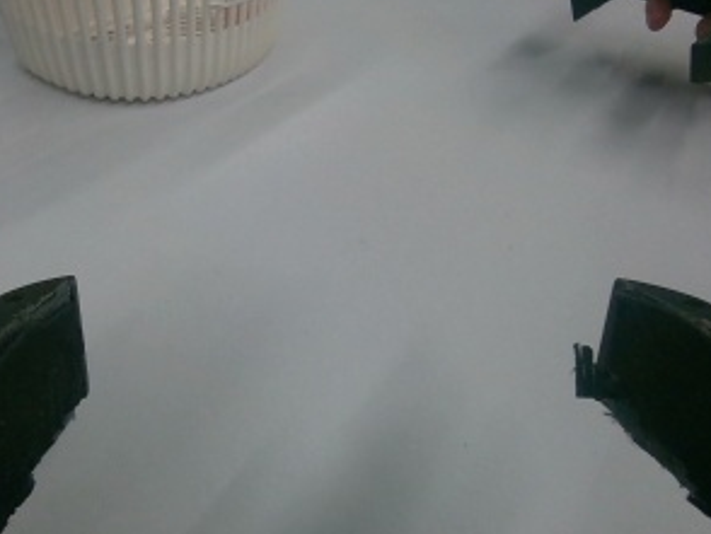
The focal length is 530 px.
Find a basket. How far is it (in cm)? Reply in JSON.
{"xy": [139, 32], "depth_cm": 22.9}
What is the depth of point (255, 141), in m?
0.26
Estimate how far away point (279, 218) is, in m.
0.22
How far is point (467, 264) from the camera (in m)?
0.21
